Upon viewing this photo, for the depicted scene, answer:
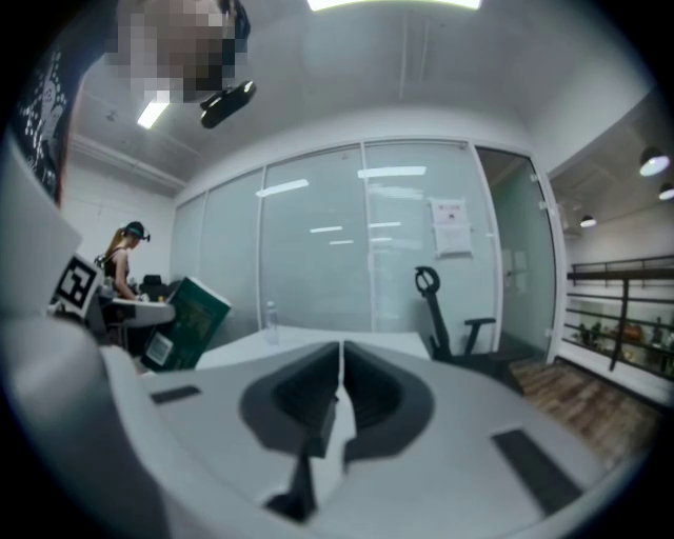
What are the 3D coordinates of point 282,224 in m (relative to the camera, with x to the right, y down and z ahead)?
(-0.568, -0.395, 1.445)

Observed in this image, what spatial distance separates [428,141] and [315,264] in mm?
1599

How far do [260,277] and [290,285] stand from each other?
1.157 ft

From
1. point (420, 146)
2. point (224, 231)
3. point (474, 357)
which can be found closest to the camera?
point (474, 357)

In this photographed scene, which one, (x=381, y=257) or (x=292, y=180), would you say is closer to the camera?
(x=381, y=257)

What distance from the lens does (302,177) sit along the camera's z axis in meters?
1.435

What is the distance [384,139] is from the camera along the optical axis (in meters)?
1.248

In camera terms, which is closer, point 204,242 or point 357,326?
point 357,326

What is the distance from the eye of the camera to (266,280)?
1447 millimetres

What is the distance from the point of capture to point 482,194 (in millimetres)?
1052

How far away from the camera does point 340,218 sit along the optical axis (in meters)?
1.318

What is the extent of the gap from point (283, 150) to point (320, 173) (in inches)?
26.23

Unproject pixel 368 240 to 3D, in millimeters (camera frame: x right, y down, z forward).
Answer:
(213, -204, 1256)

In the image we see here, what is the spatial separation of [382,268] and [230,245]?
1671 millimetres

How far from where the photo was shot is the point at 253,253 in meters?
1.505

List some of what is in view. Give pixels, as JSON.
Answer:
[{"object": "tissue pack", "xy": [191, 321]}, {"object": "person", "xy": [121, 264]}]

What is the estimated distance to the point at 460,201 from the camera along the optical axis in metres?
1.096

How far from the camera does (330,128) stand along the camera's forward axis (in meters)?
1.424
